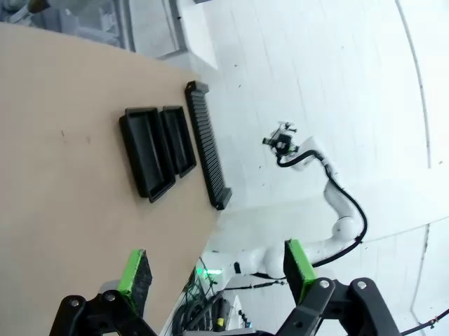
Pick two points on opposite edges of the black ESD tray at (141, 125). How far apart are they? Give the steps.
Actual size: about 18.9 cm
Edges: (136, 108), (159, 197)
Apparent size = sqrt((159 - 136)^2 + (197 - 108)^2) = 92 px
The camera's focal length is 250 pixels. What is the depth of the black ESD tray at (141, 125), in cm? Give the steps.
Distance = focal length * actual size / apparent size = 250 * 18.9 / 92 = 51.4 cm
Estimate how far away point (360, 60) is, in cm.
174.2
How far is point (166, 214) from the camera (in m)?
0.588
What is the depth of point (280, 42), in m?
1.840
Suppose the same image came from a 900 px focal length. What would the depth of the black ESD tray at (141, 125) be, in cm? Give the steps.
Distance = focal length * actual size / apparent size = 900 * 18.9 / 92 = 184.9 cm
